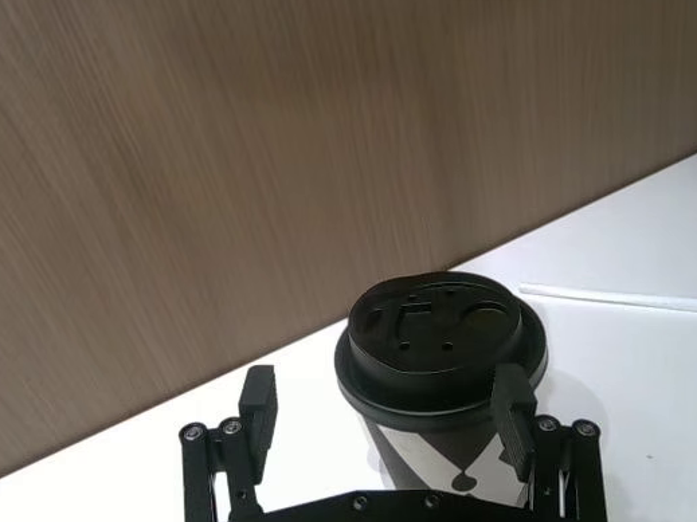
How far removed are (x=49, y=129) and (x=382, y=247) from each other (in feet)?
0.775

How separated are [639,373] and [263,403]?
0.222m

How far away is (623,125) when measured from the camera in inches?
18.88

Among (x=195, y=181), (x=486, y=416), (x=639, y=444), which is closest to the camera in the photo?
(x=486, y=416)

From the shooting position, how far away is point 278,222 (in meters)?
0.374

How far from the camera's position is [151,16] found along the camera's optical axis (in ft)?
0.961

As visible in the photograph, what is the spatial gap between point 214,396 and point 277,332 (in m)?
0.066

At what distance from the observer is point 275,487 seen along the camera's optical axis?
0.972 ft

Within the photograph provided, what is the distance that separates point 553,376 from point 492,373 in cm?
12.8

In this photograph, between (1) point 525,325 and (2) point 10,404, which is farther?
(2) point 10,404

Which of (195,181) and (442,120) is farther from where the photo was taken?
(442,120)

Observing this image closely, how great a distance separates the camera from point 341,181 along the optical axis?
38.3 centimetres

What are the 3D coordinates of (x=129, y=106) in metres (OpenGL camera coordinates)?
(-0.125, 0.088, -0.306)

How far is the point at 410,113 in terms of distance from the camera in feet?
1.264

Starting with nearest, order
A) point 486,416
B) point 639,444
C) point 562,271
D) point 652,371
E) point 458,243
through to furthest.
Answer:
point 486,416 < point 639,444 < point 652,371 < point 562,271 < point 458,243

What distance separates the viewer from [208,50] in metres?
0.313

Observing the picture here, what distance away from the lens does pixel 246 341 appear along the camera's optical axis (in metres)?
0.398

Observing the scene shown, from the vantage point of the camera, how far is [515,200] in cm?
45.9

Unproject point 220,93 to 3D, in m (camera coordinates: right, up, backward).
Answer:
(-0.077, 0.102, -0.325)

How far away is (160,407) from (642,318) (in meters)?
0.331

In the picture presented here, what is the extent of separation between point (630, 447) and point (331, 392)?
0.608 ft

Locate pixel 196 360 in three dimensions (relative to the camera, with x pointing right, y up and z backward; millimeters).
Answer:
(-110, -73, -387)
